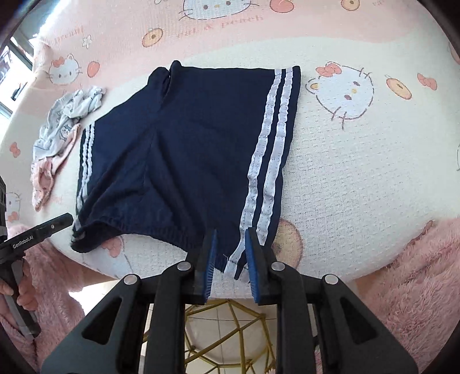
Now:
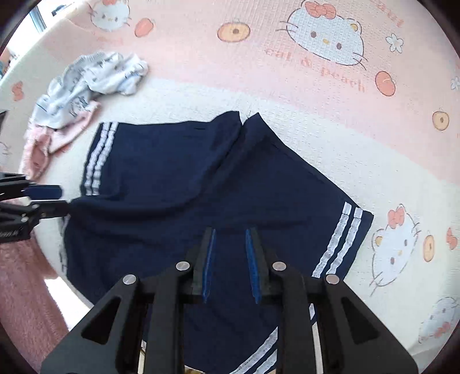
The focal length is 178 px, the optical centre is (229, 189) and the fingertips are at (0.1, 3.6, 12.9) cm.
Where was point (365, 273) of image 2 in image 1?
[315, 111]
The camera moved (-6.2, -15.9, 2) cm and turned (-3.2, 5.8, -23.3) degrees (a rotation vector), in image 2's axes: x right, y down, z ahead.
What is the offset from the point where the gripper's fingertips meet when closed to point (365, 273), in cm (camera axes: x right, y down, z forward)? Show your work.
Match in image 1: (315, 111)
Lens distortion: too large to triangulate
Depth ≈ 15.9 cm
Right of the camera ≈ 17.6 cm
Down from the camera ≈ 10.8 cm
From the fingertips = (right, down, depth) − fingertips = (17.6, 10.8, 15.9) − (0.1, 3.6, 12.9) = (17.5, 7.2, 3.0) cm
Between the fingers? no
